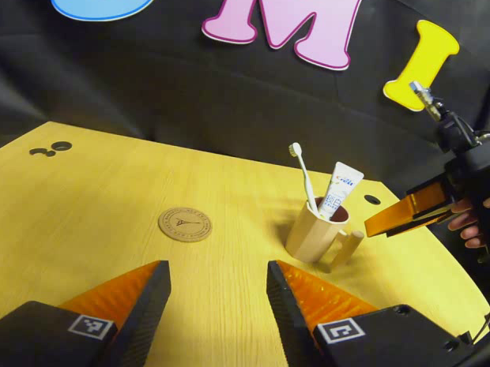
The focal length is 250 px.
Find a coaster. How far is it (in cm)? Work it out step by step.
Location: (185, 223)
Edge pixels: (157, 221), (211, 228)
Apparent span = sqrt((211 - 157)^2 + (228 - 221)^2) = 54 px
Real span: about 9.0 cm
Distance = focal length * real span / apparent span = 250 * 9.0 / 54 = 41.7 cm
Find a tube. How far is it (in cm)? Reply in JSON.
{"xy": [339, 189], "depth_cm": 37.6}
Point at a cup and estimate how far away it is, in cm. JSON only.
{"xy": [312, 233], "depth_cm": 34.8}
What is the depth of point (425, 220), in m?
0.232
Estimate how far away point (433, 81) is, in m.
0.515
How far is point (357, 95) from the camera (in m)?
0.571
